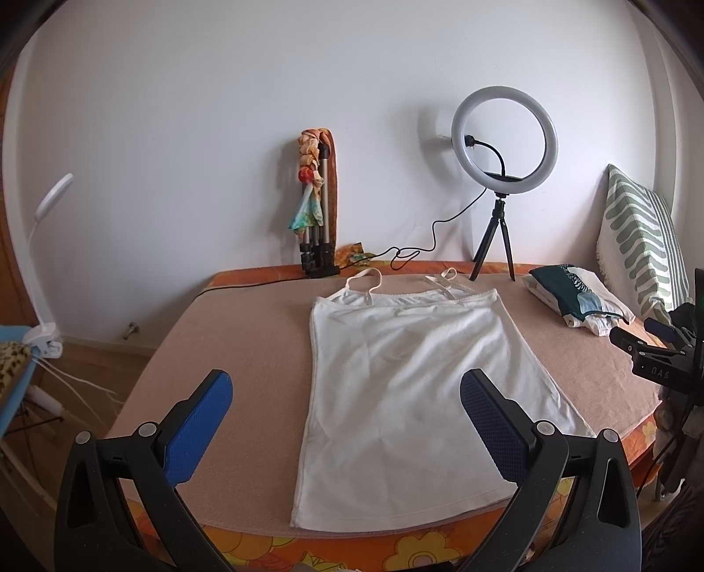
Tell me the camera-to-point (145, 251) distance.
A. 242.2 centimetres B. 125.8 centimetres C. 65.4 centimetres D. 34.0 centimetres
C. 65.4 centimetres
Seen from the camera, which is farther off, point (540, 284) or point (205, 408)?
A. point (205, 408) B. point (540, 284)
B. point (540, 284)
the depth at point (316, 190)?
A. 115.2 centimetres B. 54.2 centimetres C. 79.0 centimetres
B. 54.2 centimetres
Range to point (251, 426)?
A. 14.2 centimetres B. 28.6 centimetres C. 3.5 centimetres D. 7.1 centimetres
B. 28.6 centimetres
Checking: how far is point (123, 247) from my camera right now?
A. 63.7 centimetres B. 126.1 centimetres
A. 63.7 centimetres
